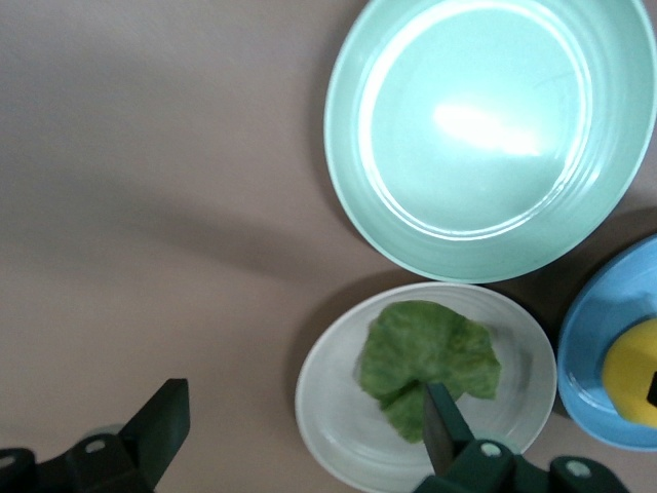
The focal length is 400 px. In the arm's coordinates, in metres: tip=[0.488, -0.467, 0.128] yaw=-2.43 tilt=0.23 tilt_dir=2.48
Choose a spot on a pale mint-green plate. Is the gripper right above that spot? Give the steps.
Pale mint-green plate: at (489, 123)
Going straight down, the gripper lands at: (308, 280)
Offset right in the picture ≈ 0.119 m
Offset up in the picture ≈ 0.106 m
Picture right, in the arm's axes = (cos(yaw), sin(yaw)) = (cos(-2.43), sin(-2.43)) = (-0.757, -0.653)
Picture up, in the arm's axes = (-sin(yaw), cos(yaw)) = (0.653, -0.757)
Move = offset right * picture right + offset up * picture up = 0.119 * (-0.757, -0.653) + 0.106 * (0.653, -0.757) = (-0.021, -0.158) m
New position = tip + move = (0.488, -0.467) + (-0.021, -0.158) = (0.467, -0.625) m
Length of the move = sqrt((-0.021)^2 + (-0.158)^2) = 0.159 m
Lined up (within 0.02 m)? 0.159 >= 0.02, so no
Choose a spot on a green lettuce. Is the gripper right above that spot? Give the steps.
Green lettuce: at (421, 343)
Going straight down, the gripper lands at: (308, 280)
Offset right in the picture ≈ 0.078 m
Offset up in the picture ≈ -0.042 m
Picture right, in the arm's axes = (cos(yaw), sin(yaw)) = (cos(-2.43), sin(-2.43)) = (-0.757, -0.653)
Picture up, in the arm's axes = (-sin(yaw), cos(yaw)) = (0.653, -0.757)
Move = offset right * picture right + offset up * picture up = 0.078 * (-0.757, -0.653) + (-0.042) * (0.653, -0.757) = (-0.086, -0.019) m
New position = tip + move = (0.488, -0.467) + (-0.086, -0.019) = (0.402, -0.486) m
Length of the move = sqrt((-0.086)^2 + (-0.019)^2) = 0.088 m
Lined up (within 0.02 m)? 0.088 >= 0.02, so no
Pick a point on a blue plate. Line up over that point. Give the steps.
Blue plate: at (617, 300)
Going straight down, the gripper lands at: (308, 280)
Offset right in the picture ≈ 0.231 m
Offset up in the picture ≈ -0.022 m
Picture right, in the arm's axes = (cos(yaw), sin(yaw)) = (cos(-2.43), sin(-2.43)) = (-0.757, -0.653)
Picture up, in the arm's axes = (-sin(yaw), cos(yaw)) = (0.653, -0.757)
Move = offset right * picture right + offset up * picture up = 0.231 * (-0.757, -0.653) + (-0.022) * (0.653, -0.757) = (-0.189, -0.134) m
New position = tip + move = (0.488, -0.467) + (-0.189, -0.134) = (0.299, -0.601) m
Length of the move = sqrt((-0.189)^2 + (-0.134)^2) = 0.232 m
Already lined up (within 0.02 m)? 0.232 >= 0.02, so no
